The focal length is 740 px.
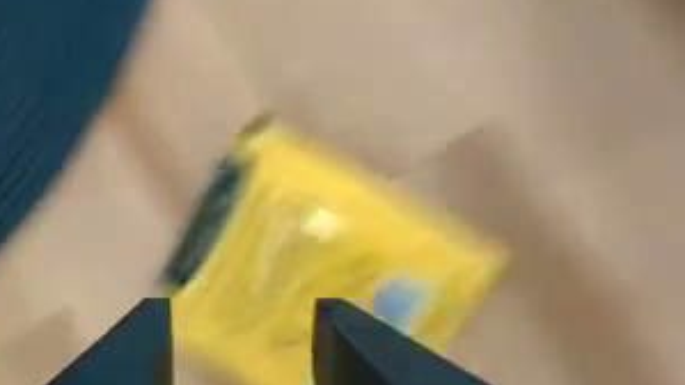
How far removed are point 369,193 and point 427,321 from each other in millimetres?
36

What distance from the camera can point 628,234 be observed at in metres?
0.195

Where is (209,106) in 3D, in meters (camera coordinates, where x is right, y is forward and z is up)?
(-0.038, 0.211, 0.025)

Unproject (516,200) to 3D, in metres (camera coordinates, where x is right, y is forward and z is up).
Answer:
(0.042, 0.199, -0.002)

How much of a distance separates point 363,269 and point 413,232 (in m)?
0.016

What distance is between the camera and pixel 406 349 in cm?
9.0

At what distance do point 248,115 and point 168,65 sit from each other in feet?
0.094

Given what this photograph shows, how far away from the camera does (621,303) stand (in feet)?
0.640

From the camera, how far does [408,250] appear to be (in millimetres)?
197

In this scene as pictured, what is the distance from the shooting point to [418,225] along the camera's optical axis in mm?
198

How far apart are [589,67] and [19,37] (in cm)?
16.0

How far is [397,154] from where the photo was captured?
20.3cm

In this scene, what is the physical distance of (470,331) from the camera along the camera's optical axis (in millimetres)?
199

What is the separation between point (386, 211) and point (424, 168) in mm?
15

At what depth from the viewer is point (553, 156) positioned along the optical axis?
0.649 ft

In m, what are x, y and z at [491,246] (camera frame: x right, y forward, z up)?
(0.036, 0.199, -0.014)

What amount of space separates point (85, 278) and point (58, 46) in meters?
0.071

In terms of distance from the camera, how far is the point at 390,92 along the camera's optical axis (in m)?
0.204
